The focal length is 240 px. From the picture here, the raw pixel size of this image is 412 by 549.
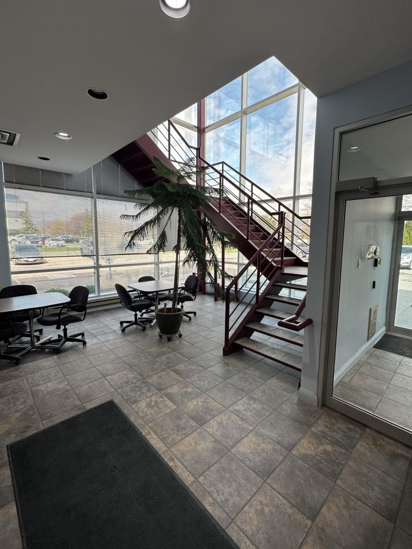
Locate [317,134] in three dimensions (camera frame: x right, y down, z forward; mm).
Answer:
(1077, -1361, 2241)

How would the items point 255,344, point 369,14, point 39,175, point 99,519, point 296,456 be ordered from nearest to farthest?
point 369,14 → point 99,519 → point 296,456 → point 255,344 → point 39,175

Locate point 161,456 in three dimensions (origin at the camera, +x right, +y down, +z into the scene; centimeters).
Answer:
(-35, 146, 201)

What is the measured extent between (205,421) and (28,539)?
136 centimetres

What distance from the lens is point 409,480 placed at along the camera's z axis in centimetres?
176

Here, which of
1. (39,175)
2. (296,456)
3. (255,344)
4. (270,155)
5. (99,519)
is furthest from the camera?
(270,155)

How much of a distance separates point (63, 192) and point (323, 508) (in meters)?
6.36

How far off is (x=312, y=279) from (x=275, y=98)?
5.67 meters

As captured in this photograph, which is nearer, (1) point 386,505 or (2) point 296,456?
(1) point 386,505

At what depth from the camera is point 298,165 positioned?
5496mm

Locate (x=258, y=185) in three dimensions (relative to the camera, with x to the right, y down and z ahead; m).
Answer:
(1.44, -2.43, 6.37)

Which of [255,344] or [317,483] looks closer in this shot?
[317,483]

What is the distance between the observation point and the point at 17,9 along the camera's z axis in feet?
4.67

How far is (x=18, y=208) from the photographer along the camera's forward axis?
4.82 meters

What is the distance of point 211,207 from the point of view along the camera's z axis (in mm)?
5343

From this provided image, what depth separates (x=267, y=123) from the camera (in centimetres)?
612

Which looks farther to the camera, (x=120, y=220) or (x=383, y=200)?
(x=120, y=220)

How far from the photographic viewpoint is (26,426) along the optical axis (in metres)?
2.37

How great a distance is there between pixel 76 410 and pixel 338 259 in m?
3.06

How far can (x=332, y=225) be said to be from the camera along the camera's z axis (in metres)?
2.26

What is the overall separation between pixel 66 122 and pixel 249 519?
413 cm

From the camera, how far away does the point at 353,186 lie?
2054 mm

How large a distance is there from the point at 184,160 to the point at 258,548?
6.60 meters
